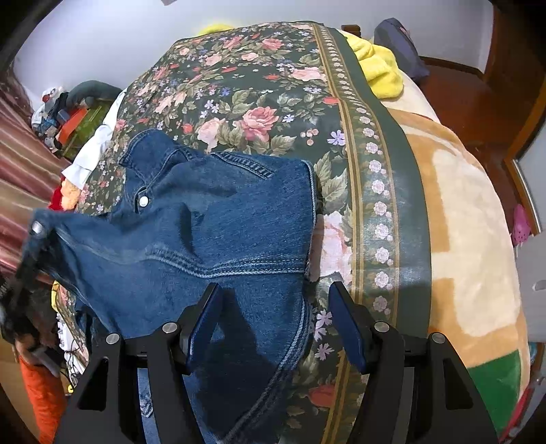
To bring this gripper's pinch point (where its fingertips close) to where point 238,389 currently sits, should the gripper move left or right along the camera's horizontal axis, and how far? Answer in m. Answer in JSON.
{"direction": "left", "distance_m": 0.024}

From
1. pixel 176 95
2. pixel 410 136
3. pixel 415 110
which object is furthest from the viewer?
pixel 176 95

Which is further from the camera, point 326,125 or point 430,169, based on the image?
point 326,125

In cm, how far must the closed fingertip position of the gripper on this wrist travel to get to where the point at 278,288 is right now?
0.2

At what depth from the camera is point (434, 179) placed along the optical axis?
0.454ft

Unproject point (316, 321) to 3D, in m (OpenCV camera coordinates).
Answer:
(0.030, 0.066, 0.141)

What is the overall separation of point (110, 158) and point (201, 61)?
37.7 cm

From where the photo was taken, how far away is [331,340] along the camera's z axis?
131 millimetres

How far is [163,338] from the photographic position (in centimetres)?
6.7

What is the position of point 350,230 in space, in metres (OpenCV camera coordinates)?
(0.061, 0.000, 0.163)

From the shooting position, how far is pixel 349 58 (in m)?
0.252

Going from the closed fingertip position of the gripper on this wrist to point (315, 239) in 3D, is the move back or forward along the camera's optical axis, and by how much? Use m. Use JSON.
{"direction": "forward", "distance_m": 0.044}

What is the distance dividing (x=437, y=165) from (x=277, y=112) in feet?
0.603

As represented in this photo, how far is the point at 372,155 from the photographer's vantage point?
6.41 inches

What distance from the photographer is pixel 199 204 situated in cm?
22.2

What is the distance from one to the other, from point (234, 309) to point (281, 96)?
9.40 inches

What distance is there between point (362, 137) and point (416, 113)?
0.216 m

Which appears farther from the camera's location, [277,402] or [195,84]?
[195,84]

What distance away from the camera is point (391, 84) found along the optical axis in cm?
24.7

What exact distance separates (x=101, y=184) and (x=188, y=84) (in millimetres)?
332

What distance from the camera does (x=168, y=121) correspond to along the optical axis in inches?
11.32

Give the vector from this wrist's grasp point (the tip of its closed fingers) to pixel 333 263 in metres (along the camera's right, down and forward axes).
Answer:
(0.045, -0.011, 0.032)

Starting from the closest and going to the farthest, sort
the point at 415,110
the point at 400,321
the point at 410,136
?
the point at 400,321 < the point at 410,136 < the point at 415,110

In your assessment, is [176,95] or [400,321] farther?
[176,95]

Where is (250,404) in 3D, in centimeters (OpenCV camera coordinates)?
(-1.5, 10.7, 9.6)

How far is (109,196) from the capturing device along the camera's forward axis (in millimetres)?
374

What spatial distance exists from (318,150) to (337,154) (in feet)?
0.067
